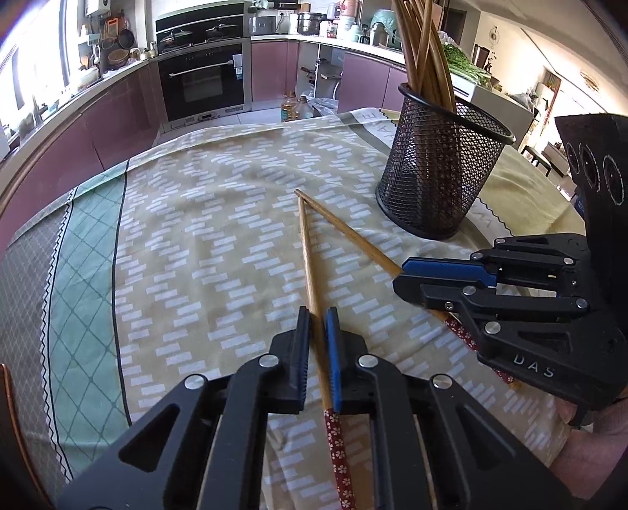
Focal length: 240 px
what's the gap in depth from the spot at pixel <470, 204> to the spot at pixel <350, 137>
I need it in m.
roughly 0.103 meters

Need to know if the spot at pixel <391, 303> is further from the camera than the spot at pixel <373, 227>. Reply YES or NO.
NO

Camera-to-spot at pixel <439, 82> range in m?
roughly 0.134 meters

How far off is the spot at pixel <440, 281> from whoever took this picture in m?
roughly 0.118 meters

